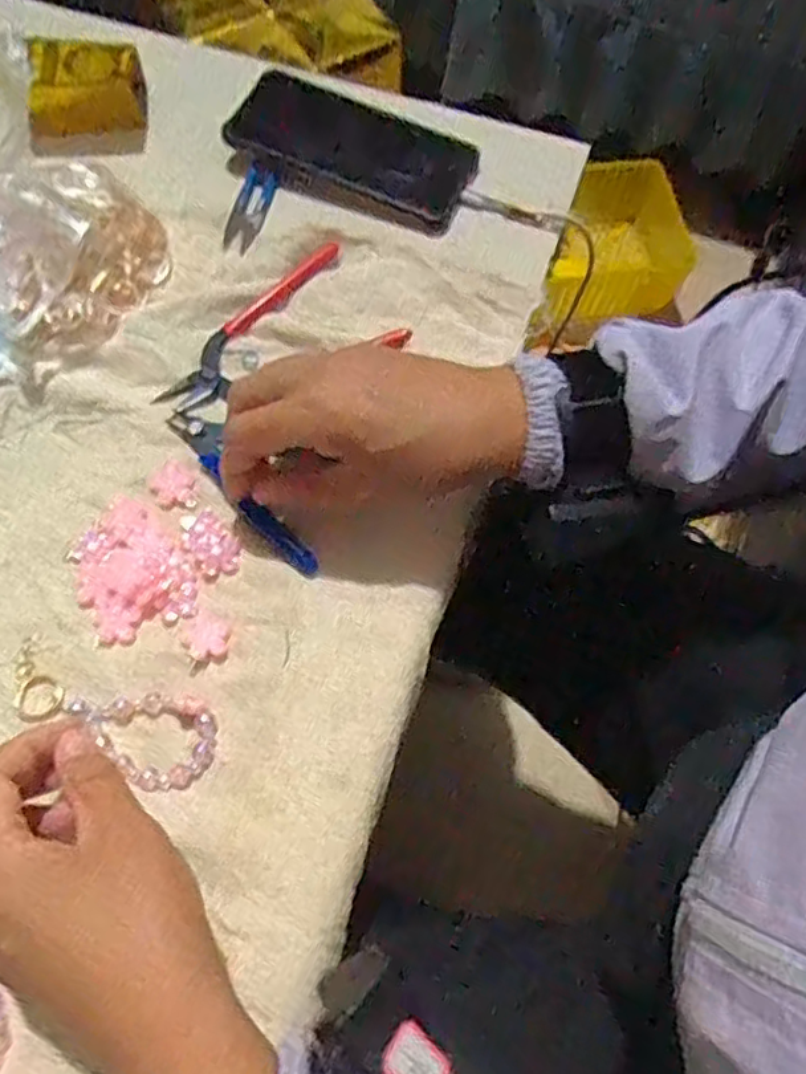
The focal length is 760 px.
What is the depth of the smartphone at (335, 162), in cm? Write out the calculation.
Opposite edges: (234, 112), (461, 201)
Physical size across the line of sight ≈ 16.2 cm
Apparent size = √((461 - 234)² + (201 - 112)²) = 244 px
Depth = focal length · physical size / apparent size = 760 · 16.2 / 244 = 50.5 cm
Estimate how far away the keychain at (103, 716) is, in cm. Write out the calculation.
Opposite edges: (15, 684), (215, 757)
Physical size across the line of sight ≈ 10.3 cm
Apparent size = √((215 - 15)² + (757 - 684)²) = 213 px
Depth = focal length · physical size / apparent size = 760 · 10.3 / 213 = 36.8 cm
